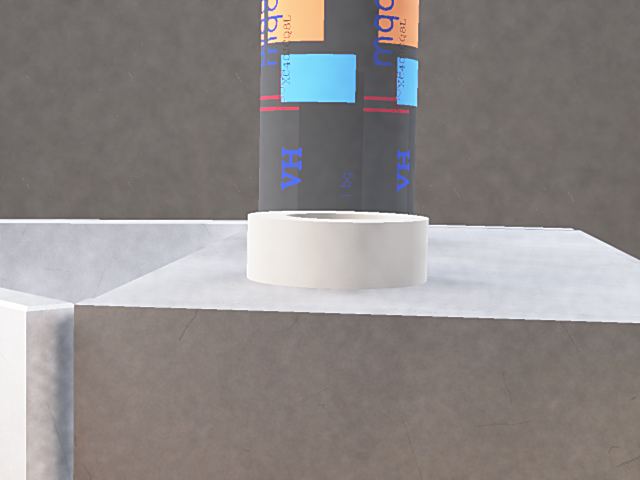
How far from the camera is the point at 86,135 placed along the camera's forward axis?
357.1 cm

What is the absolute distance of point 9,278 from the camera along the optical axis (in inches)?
22.82

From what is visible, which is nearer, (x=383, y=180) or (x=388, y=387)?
(x=388, y=387)

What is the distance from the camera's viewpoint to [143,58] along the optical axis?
353.2 centimetres

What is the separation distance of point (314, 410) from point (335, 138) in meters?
0.207

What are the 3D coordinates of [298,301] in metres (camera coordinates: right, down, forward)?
(-0.006, 0.016, 0.299)

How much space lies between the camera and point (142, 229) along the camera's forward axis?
0.594 meters

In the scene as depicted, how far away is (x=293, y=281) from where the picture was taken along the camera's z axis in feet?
1.081

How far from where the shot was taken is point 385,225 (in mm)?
328

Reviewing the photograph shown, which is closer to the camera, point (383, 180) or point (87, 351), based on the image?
point (87, 351)

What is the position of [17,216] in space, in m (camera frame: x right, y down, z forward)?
(-0.949, -0.074, 3.615)

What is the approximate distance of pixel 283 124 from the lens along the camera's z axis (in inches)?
18.74

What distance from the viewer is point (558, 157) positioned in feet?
11.208

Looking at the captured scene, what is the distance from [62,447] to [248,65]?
10.715 ft

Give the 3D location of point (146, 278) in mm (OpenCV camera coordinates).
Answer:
(-52, 11, 343)

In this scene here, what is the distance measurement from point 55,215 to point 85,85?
1.364ft

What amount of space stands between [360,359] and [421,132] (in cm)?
321.2

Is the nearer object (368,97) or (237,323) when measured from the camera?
(237,323)

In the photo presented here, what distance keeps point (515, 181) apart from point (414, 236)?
315.3 centimetres

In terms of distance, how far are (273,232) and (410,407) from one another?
0.260 feet

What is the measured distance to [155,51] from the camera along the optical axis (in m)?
3.526
